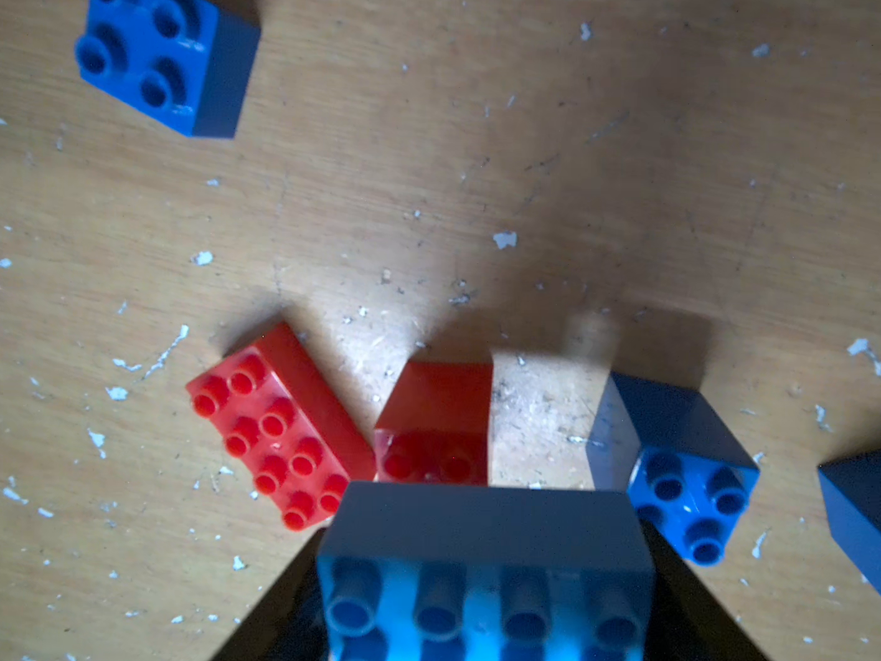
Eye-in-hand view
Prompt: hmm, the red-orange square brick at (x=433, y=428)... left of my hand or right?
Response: left

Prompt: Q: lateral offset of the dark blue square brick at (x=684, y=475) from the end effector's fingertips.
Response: 5.5 cm right

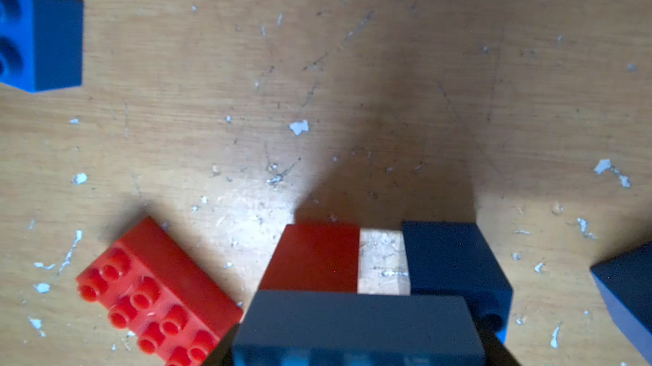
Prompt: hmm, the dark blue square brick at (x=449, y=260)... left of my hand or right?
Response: right

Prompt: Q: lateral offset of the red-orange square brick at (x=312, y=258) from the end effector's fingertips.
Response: 1.2 cm left

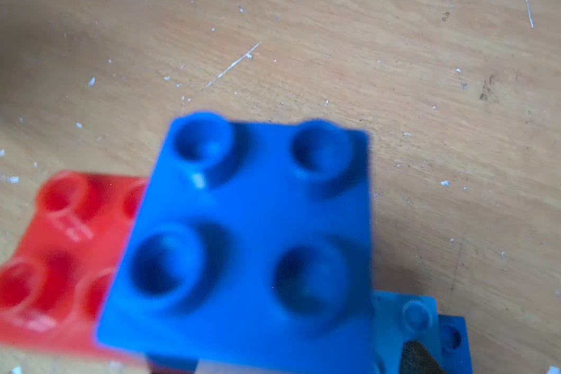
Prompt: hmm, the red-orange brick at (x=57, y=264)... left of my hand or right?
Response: left

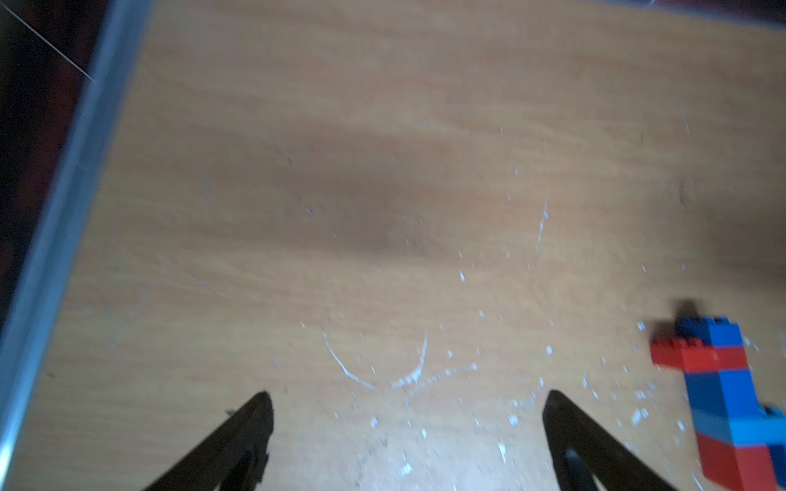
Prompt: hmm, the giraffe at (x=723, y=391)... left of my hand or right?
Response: right

